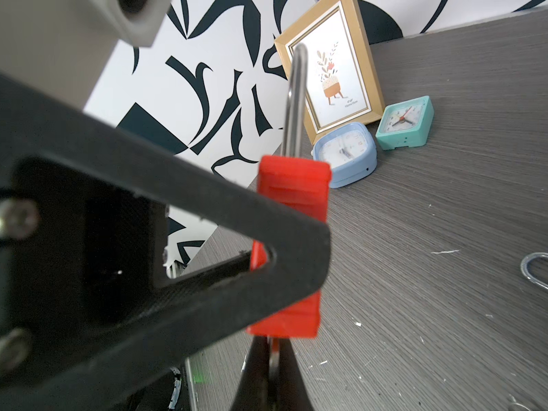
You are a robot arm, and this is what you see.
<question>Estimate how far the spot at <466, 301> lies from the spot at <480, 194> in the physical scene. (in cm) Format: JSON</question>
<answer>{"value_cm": 10.8}</answer>
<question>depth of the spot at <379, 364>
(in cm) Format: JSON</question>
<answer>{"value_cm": 22.9}</answer>
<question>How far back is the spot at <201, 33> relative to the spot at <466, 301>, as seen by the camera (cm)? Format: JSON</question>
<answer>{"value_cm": 28.7}</answer>
